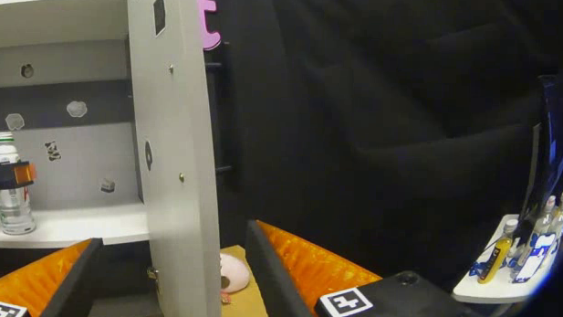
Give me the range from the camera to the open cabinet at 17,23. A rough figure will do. About 32 cm.
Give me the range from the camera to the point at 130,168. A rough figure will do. About 67 cm.
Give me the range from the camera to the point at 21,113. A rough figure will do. About 48 cm.
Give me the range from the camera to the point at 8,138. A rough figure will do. About 34 cm.
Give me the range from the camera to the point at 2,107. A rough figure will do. About 44 cm.
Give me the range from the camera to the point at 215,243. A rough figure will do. About 21 cm.
